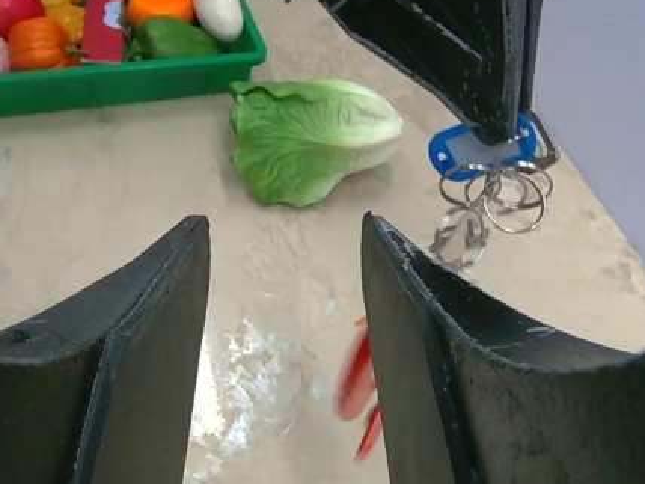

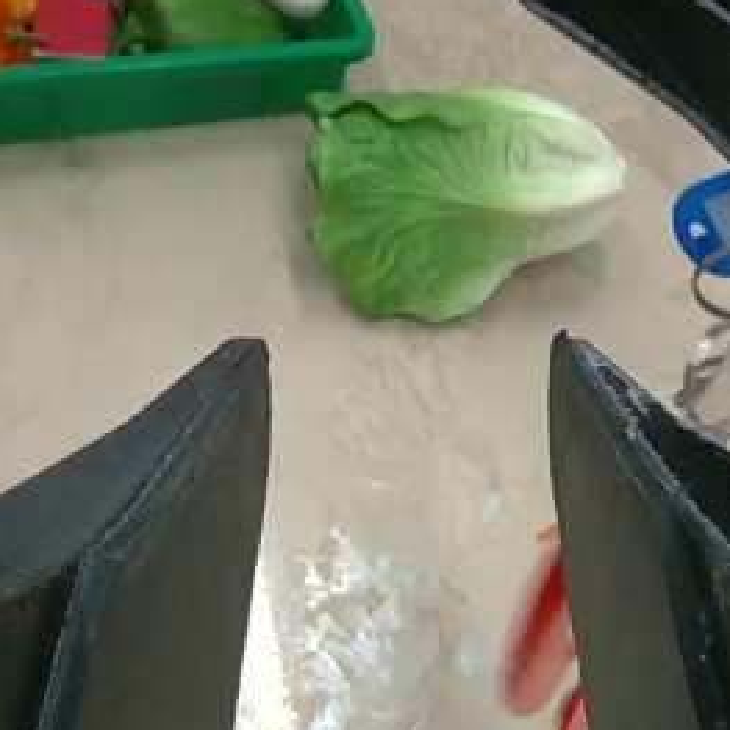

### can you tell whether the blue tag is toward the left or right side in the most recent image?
right

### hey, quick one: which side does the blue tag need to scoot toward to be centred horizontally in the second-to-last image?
left

